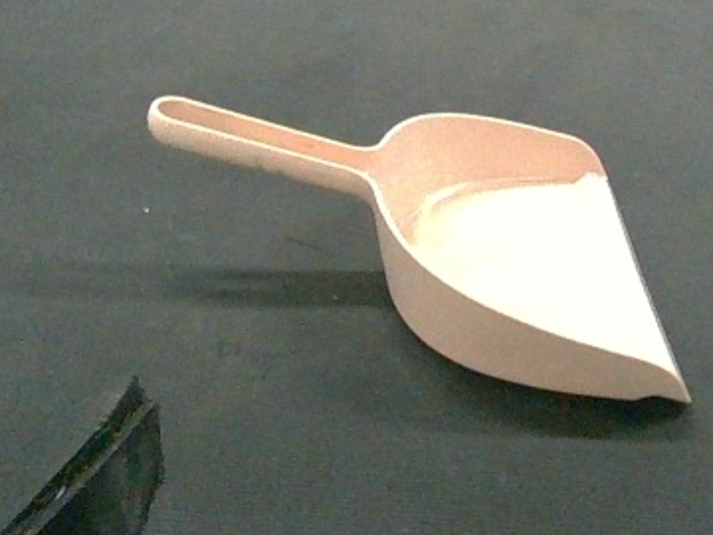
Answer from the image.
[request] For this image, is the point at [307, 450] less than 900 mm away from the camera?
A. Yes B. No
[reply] A.
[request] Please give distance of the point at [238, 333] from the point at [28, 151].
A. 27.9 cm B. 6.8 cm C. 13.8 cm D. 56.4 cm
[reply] A.
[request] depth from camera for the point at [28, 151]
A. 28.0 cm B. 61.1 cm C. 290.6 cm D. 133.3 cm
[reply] B.
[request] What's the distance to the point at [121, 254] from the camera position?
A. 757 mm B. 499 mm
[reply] B.
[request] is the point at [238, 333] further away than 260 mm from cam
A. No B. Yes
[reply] B.
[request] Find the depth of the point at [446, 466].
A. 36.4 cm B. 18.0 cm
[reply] A.
